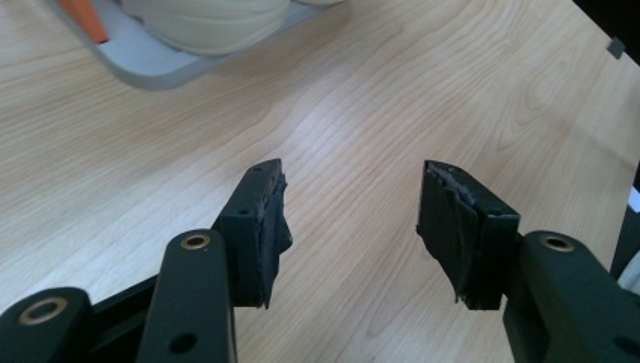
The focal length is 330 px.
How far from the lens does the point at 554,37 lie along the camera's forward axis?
1.276 ft

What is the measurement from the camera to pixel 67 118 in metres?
0.156

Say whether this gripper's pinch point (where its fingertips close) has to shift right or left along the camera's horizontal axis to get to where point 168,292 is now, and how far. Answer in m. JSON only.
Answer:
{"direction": "left", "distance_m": 0.037}

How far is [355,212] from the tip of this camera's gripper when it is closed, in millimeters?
84

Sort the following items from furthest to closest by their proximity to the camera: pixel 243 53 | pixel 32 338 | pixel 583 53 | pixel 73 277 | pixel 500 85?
1. pixel 583 53
2. pixel 500 85
3. pixel 243 53
4. pixel 73 277
5. pixel 32 338

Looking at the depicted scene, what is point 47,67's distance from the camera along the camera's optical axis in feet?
0.532

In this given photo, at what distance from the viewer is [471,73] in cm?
29.5

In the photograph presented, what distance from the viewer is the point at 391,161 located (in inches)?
8.65

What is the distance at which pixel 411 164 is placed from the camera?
22.5 cm

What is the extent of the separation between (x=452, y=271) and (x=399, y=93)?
189 mm

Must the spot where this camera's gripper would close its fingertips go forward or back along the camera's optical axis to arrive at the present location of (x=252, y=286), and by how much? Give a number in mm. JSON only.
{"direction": "back", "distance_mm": 34}

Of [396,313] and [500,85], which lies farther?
[500,85]

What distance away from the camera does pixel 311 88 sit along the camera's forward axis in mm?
219

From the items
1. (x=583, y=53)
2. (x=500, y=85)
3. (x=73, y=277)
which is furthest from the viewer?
(x=583, y=53)

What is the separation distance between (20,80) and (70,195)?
0.211ft

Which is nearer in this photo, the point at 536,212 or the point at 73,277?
the point at 73,277

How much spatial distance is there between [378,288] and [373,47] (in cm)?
18.3

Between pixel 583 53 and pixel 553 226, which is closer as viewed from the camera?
pixel 553 226

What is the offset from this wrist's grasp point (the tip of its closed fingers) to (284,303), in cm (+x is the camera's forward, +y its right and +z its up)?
(4.7, -2.7, -5.7)

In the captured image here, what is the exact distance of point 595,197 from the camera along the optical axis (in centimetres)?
29.0

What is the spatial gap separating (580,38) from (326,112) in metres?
0.407

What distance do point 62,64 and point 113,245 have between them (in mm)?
100

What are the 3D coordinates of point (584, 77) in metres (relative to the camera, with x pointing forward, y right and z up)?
(0.377, 0.307, 0.120)

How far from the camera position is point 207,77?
19.3 centimetres

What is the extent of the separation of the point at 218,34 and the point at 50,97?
86 millimetres

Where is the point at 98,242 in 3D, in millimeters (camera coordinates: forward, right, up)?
(141, -96, -26)

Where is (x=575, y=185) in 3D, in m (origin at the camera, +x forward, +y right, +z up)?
(0.286, 0.225, -0.003)
